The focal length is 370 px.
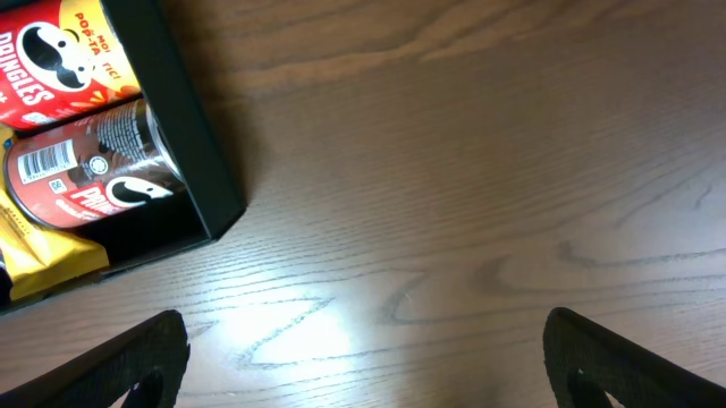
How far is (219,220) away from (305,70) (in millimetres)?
133

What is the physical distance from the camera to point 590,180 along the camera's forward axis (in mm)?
323

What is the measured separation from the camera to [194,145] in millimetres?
250

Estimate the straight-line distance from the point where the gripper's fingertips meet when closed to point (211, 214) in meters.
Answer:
0.176

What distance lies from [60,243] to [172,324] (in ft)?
0.731

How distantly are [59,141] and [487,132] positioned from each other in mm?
304

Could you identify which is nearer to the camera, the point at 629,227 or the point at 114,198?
the point at 114,198

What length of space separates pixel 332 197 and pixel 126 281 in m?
0.194

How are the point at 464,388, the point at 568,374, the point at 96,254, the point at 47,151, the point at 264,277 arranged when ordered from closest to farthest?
the point at 568,374, the point at 47,151, the point at 96,254, the point at 264,277, the point at 464,388

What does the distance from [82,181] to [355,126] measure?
190 mm

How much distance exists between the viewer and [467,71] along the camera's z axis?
0.296 m

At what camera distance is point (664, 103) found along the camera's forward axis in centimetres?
31.2

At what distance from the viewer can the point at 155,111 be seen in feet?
0.699

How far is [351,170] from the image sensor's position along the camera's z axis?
0.308 meters

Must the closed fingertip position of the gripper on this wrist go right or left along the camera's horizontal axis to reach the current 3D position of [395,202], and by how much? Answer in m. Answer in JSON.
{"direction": "right", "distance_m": 0.031}

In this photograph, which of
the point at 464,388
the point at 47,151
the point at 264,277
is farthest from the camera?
the point at 464,388

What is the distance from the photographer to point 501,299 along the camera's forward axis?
34.4cm

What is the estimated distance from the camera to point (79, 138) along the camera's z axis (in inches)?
8.78

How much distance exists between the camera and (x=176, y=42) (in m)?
0.277

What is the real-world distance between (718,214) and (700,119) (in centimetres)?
9.4

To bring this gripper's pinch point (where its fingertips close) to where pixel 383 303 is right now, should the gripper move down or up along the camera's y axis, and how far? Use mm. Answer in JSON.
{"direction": "down", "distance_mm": 58}

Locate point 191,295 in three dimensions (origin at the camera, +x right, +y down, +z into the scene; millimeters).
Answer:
(-149, 82, 324)

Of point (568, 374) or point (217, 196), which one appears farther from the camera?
point (217, 196)

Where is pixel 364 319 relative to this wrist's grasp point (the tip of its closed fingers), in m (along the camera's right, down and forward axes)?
(0.005, 0.073, 0.245)

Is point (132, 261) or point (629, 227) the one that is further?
point (629, 227)

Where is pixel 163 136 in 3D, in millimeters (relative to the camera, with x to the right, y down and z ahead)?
(-114, -38, 213)

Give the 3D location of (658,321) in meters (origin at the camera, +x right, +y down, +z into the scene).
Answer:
(0.296, 0.118, 0.361)
